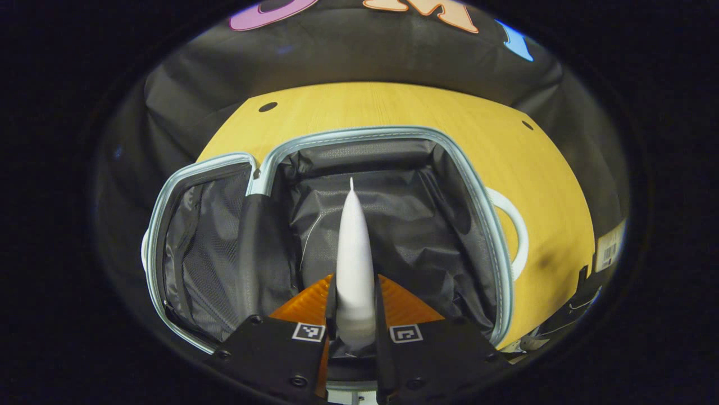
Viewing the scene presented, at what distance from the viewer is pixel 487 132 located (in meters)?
0.312

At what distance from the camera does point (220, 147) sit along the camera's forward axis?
12.01 inches

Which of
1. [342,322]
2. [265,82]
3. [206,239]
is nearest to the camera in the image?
[342,322]

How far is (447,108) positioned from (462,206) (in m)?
0.363

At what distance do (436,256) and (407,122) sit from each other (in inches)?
11.29

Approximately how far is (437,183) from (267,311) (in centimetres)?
23.1

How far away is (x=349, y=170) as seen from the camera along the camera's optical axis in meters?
0.216

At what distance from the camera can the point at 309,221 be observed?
201 mm

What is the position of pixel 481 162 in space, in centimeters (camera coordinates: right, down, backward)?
(22.3, -9.0, -26.5)

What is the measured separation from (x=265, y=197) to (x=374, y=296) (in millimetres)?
140

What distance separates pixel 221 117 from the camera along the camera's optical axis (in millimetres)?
444

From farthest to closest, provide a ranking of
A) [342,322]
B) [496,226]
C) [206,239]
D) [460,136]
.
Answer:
[460,136] > [206,239] > [496,226] > [342,322]

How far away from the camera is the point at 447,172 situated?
0.179 m

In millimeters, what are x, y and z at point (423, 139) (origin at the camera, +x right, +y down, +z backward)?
(74, -86, -185)

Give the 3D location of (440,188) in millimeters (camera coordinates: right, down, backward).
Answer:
(95, -23, -194)

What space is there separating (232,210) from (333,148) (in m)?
0.159

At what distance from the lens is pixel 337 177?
221 millimetres

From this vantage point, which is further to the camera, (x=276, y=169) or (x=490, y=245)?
(x=276, y=169)

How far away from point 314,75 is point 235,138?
31.8 centimetres

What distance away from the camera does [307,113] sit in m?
0.338

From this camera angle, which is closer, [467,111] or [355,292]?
[355,292]

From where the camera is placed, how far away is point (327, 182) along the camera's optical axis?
0.716ft
